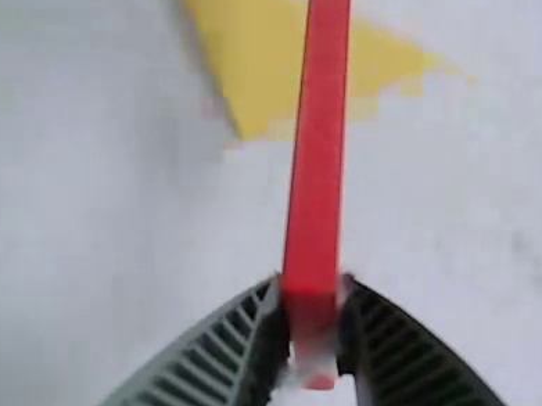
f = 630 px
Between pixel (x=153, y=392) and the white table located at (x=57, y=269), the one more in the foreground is pixel (x=153, y=392).
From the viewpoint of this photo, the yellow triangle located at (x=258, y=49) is 19 centimeters away.
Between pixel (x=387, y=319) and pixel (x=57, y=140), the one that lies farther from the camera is pixel (x=57, y=140).
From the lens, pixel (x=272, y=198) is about 20 centimeters away.
